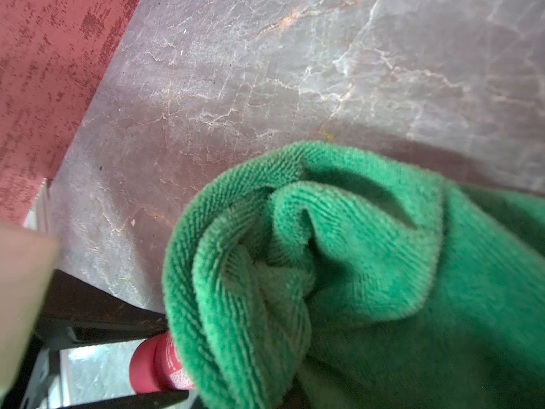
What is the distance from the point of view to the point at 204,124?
0.634ft

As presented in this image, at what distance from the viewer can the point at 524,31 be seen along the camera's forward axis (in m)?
0.097

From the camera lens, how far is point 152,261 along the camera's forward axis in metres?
0.188

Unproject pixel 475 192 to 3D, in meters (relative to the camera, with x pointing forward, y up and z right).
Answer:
(0.089, 0.004, 0.072)

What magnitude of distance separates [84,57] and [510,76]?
60.5 centimetres

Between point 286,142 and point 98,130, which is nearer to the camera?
point 286,142

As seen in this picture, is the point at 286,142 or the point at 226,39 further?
the point at 226,39

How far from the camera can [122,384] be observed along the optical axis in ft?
0.561

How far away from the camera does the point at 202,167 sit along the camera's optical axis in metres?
0.181

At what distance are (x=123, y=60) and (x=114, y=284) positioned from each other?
0.343m

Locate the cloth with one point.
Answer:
[354, 265]

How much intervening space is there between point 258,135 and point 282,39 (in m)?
0.070

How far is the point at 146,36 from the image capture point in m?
0.323

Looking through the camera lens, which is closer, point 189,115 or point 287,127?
point 287,127

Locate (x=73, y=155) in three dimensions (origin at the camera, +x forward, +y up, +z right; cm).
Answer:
(38.6, 8.3, -36.4)

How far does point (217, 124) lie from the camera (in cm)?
18.4

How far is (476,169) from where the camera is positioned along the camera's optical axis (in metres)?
0.094
